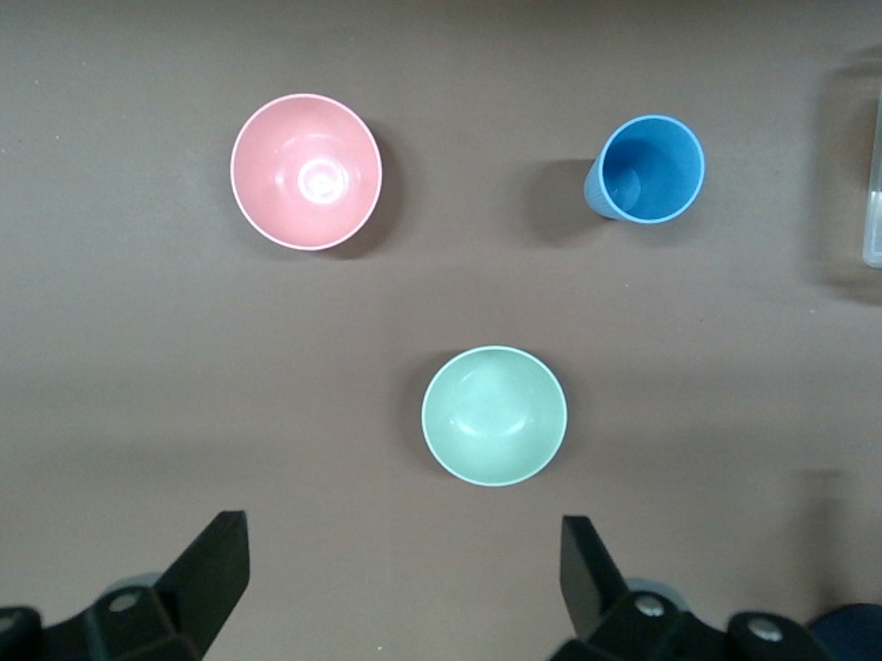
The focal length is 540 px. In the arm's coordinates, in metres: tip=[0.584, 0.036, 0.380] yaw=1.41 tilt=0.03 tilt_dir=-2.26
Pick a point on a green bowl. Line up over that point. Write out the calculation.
Green bowl: at (494, 405)
Going straight down, the gripper lands at: (441, 354)
Offset right in the picture ≈ 0.053 m
Offset up in the picture ≈ -0.053 m
Picture right, in the arm's axes = (cos(yaw), sin(yaw)) = (cos(1.41), sin(1.41)) = (0.160, 0.987)
Picture up, in the arm's axes = (-sin(yaw), cos(yaw)) = (-0.987, 0.160)
Move = offset right × picture right + offset up × picture up = 0.053 × (0.160, 0.987) + (-0.053) × (-0.987, 0.160) = (0.061, 0.044) m
New position = tip + move = (0.584, 0.036) + (0.061, 0.044) = (0.645, 0.080) m
Distance to move = √(0.061² + 0.044²) = 0.075 m
Lined up already (within 0.02 m)? 0.075 ≥ 0.02, so no
